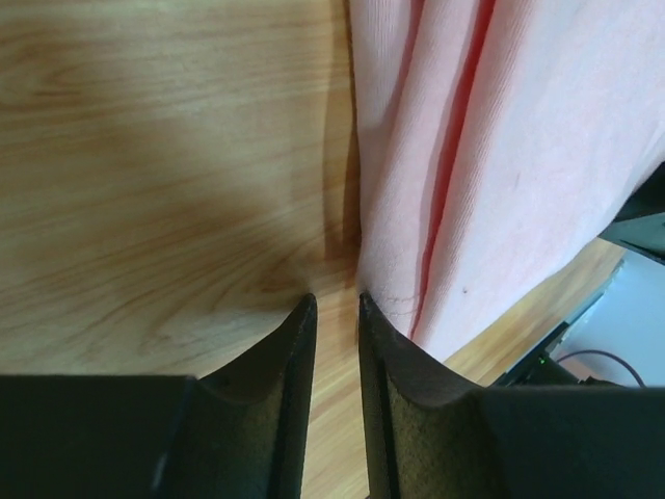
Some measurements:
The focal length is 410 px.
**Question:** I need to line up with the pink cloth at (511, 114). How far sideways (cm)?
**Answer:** 5.4 cm right, approximately.

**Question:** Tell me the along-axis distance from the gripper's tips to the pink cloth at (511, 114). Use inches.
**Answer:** Around 1.3 in forward.

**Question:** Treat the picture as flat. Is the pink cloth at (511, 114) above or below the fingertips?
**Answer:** The pink cloth at (511, 114) appears above the fingertips in the picture.

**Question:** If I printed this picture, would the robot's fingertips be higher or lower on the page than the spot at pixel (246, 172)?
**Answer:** In the picture, the robot's fingertips appear lower than the spot at pixel (246, 172).

